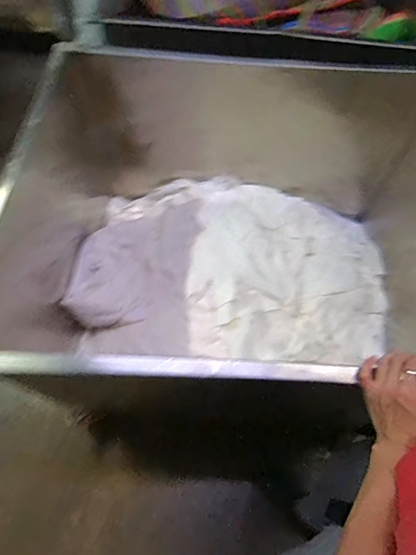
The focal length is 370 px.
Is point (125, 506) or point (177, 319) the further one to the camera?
point (125, 506)

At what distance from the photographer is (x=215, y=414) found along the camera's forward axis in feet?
4.323

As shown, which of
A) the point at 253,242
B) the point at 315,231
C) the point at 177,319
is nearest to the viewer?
the point at 177,319

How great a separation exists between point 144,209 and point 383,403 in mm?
978

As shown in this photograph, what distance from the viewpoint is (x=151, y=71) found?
1.119m

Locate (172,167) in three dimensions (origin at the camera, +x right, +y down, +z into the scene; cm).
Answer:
(-13.1, -40.6, 137.9)

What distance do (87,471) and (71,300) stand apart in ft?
3.152

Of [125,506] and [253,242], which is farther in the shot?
[125,506]

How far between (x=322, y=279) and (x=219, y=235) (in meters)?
0.357

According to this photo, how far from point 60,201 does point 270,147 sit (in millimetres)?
737

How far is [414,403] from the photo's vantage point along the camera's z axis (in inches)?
18.92

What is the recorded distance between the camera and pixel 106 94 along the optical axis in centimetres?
115.5

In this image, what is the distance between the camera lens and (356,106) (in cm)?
108.0

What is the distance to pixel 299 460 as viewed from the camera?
4.231 feet

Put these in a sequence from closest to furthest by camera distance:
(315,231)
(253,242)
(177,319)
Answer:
(177,319)
(253,242)
(315,231)

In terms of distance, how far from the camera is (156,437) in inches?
50.09

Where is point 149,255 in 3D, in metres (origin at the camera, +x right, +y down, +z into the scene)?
(-0.178, -0.066, 1.133)

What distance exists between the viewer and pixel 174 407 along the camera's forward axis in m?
1.296

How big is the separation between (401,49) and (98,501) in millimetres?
1700

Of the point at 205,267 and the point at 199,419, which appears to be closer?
the point at 205,267

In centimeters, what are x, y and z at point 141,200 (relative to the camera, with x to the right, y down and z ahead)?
(-23.1, -26.7, 129.2)

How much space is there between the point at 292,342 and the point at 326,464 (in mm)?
531

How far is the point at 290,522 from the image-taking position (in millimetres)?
1233
